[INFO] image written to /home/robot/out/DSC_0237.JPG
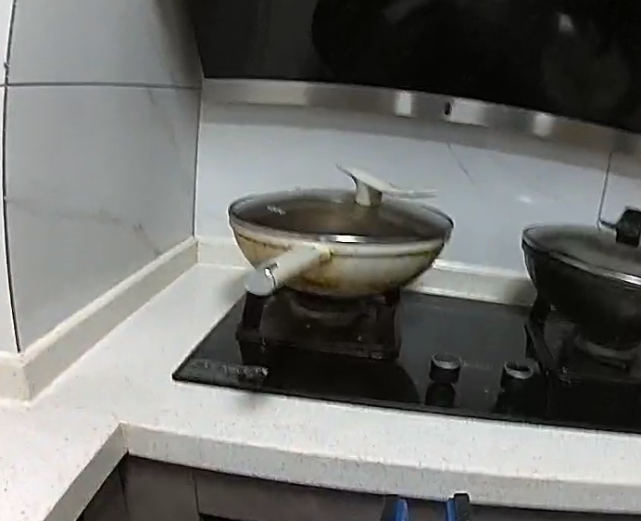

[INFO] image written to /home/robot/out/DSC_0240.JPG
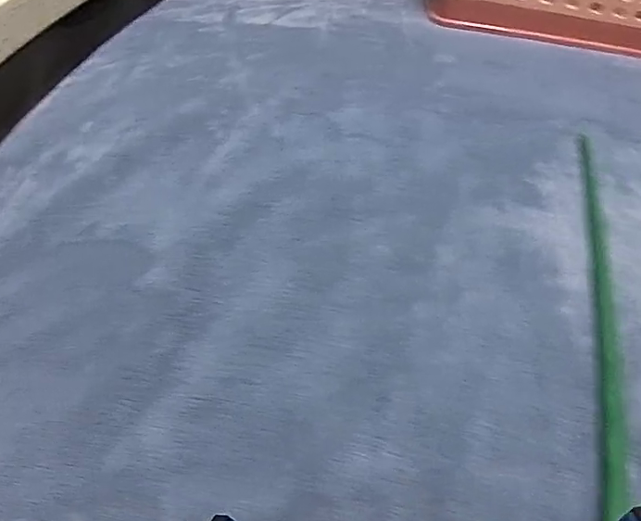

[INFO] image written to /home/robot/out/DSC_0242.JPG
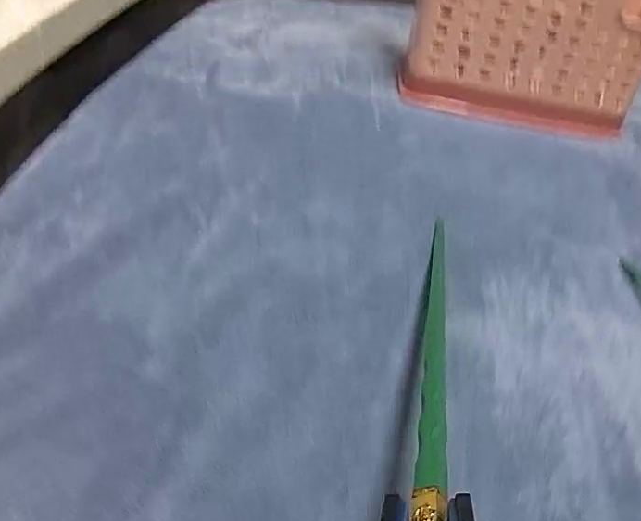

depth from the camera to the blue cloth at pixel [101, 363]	225 millimetres
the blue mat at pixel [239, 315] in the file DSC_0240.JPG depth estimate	182 millimetres
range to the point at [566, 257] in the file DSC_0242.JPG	293 millimetres
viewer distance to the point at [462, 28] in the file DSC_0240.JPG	366 millimetres
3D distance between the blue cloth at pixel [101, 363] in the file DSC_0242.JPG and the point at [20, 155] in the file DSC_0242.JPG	292 millimetres
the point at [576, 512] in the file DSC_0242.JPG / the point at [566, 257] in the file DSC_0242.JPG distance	153 millimetres
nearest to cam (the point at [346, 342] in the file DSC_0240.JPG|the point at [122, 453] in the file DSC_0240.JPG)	the point at [122, 453] in the file DSC_0240.JPG
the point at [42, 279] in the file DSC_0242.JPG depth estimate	260 millimetres
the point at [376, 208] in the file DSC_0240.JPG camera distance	218 millimetres
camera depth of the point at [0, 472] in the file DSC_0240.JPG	146 millimetres
